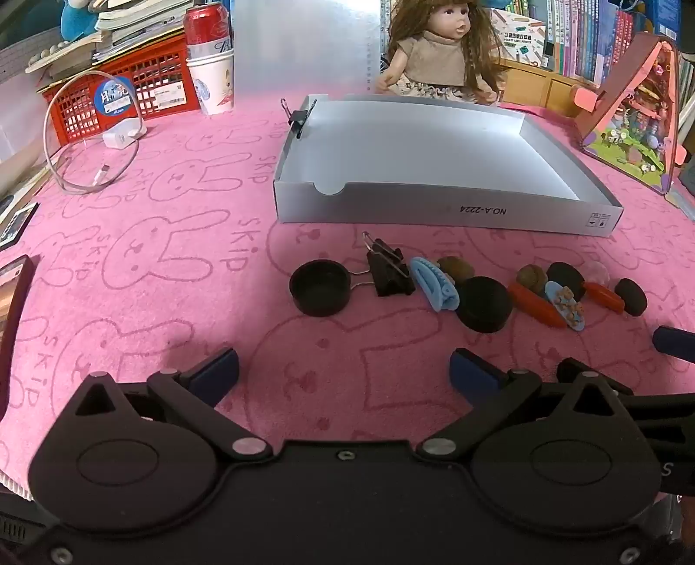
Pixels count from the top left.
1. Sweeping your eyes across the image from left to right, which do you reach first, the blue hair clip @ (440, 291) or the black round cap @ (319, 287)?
The black round cap
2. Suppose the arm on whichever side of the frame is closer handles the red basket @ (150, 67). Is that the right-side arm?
No
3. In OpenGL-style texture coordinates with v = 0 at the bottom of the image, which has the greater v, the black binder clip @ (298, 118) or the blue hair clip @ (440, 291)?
The black binder clip
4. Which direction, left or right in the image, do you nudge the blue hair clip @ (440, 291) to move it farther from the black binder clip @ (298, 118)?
Right
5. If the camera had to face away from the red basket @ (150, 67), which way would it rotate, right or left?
Right
